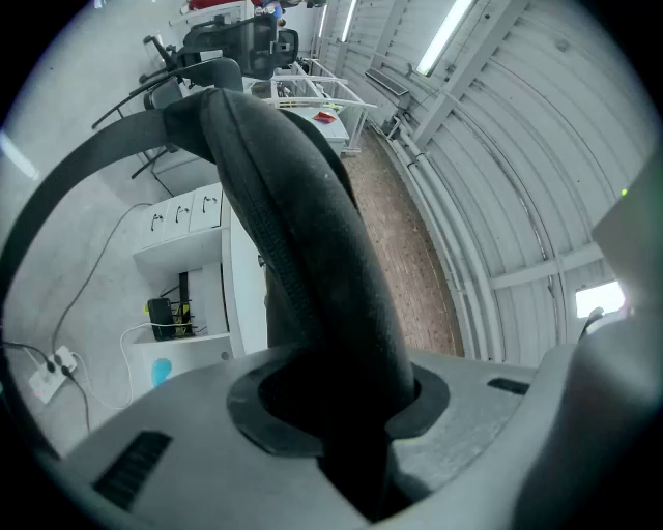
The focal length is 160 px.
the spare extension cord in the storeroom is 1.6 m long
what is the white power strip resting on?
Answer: the white power strip is on the pale floor.
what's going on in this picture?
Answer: it's a fisheye view of a workshop-like room with white ribbed walls, white furniture and a black office chair, with a big dark padded-looking piece of the gripper filling the middle.
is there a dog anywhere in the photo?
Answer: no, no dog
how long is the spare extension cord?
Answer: the spare extension cord is 1.6 m long.
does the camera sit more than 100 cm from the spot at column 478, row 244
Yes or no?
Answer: yes
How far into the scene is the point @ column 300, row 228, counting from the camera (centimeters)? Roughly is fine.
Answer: Roughly 6 cm from the viewpoint.
